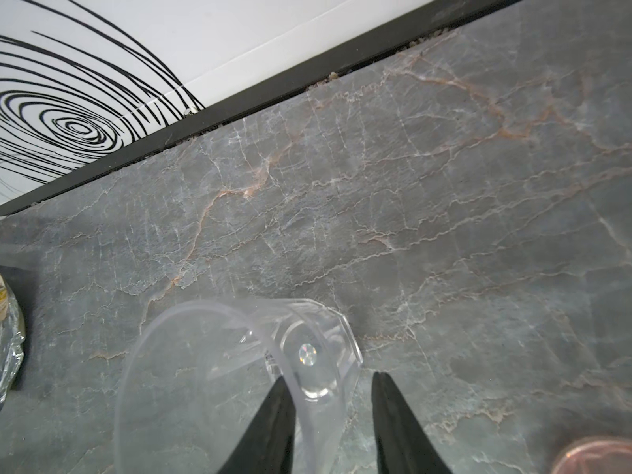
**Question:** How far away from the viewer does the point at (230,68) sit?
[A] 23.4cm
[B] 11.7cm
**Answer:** A

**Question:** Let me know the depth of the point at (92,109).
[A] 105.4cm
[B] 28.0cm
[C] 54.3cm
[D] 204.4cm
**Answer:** B

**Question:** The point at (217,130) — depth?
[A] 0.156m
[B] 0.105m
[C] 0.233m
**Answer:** C

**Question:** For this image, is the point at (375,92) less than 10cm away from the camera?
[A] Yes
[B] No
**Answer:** B

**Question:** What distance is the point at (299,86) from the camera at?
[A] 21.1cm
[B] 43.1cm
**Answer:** A

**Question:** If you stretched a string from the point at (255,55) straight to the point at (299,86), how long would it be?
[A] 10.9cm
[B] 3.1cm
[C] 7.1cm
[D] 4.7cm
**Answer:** D

